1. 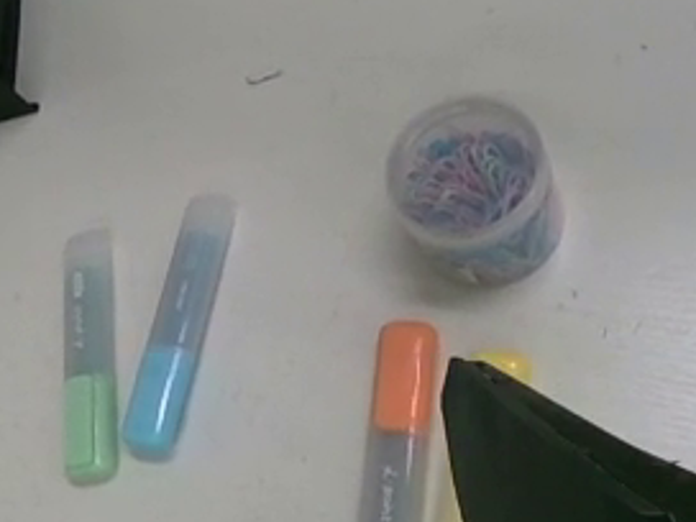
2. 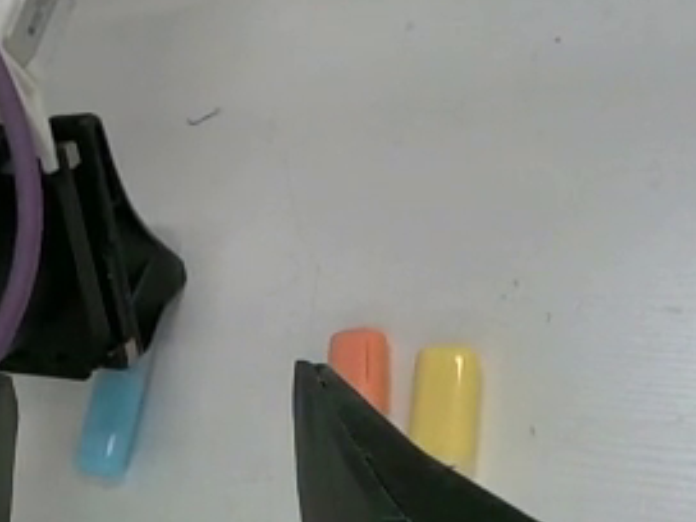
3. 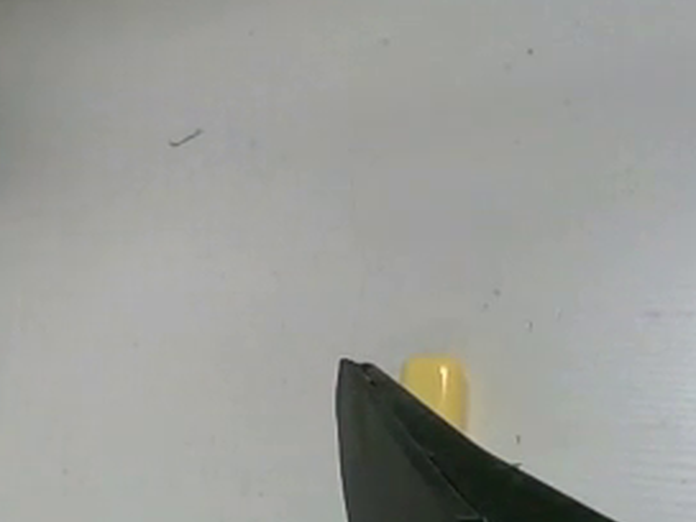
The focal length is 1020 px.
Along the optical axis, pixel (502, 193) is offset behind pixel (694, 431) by 0.062 metres.
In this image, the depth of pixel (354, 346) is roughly 0.421 metres.
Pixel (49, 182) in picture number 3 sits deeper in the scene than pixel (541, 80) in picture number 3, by 0.086 metres.
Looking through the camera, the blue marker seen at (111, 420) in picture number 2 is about 0.426 metres away.
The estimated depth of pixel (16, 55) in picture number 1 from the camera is 0.547 metres.
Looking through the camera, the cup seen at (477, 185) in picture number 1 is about 0.383 metres away.
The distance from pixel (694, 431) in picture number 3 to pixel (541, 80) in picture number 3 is 0.158 metres.
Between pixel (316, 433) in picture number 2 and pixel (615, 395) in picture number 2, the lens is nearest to pixel (316, 433) in picture number 2.
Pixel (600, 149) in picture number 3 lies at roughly 0.417 metres from the camera.
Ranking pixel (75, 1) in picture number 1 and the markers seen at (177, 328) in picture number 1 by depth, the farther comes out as pixel (75, 1) in picture number 1.
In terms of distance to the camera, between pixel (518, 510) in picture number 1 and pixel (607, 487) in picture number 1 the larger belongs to pixel (518, 510) in picture number 1.
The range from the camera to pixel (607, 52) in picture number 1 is 0.440 metres.
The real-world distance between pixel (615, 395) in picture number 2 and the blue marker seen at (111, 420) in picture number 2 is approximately 0.202 metres.
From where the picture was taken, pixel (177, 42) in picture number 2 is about 0.522 metres away.
